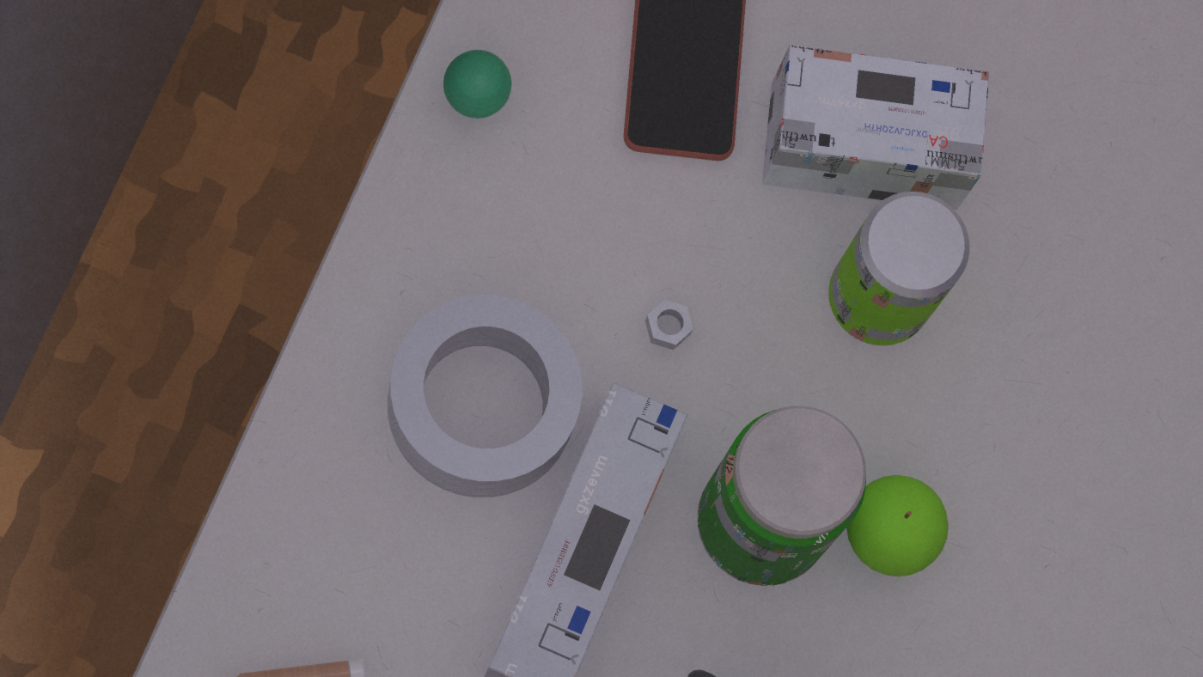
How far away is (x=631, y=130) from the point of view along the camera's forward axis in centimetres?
208.1

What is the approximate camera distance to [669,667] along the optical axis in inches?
78.97

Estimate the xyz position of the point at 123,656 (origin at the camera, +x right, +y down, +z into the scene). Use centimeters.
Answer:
(-40.0, 26.6, 276.3)

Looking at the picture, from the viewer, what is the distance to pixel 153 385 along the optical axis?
111.15 inches

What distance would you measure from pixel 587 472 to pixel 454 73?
26.7cm

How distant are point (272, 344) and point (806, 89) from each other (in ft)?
3.034

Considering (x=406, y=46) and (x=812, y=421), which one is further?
(x=406, y=46)

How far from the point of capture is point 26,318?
2.708m

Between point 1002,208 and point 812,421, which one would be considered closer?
point 812,421

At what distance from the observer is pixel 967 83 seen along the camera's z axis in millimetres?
2040

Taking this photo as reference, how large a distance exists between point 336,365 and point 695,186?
25.5 centimetres

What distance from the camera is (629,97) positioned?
208.7 cm

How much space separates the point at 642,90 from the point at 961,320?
0.813 ft

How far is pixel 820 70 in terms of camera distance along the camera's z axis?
2.033 m

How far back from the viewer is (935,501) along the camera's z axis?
6.557ft

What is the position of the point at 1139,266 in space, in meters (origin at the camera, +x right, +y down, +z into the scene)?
(0.343, -0.046, 2.102)

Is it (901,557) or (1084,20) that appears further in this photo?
(1084,20)
